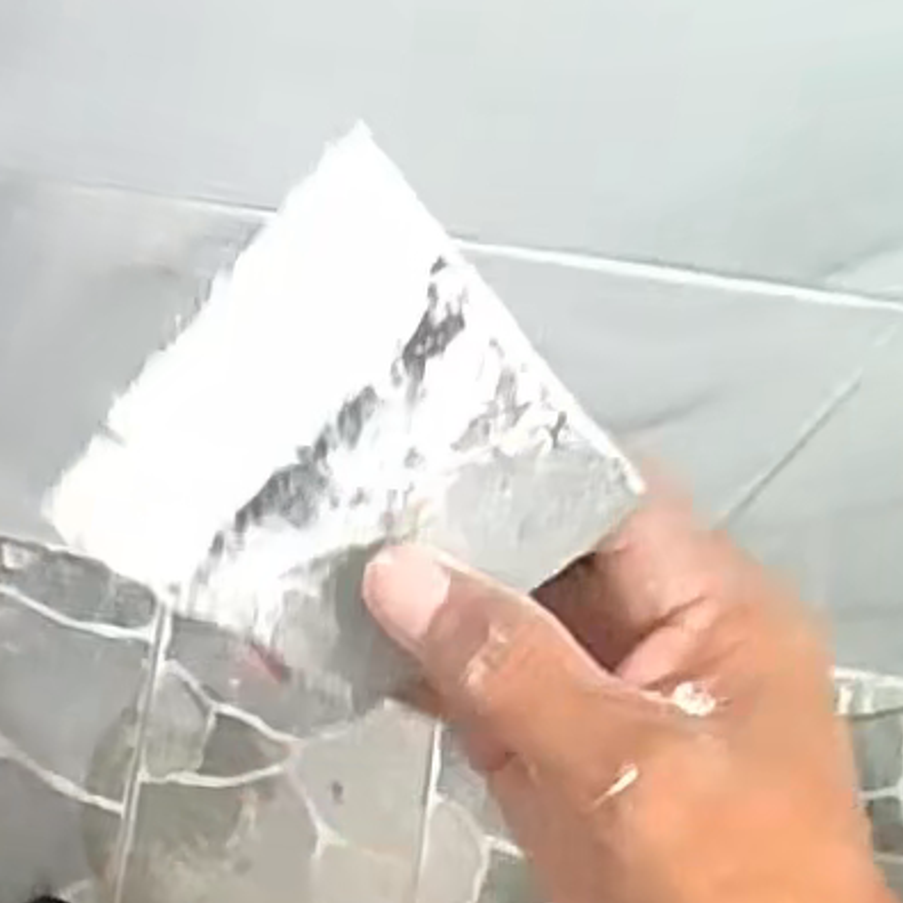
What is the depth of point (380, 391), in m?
0.264
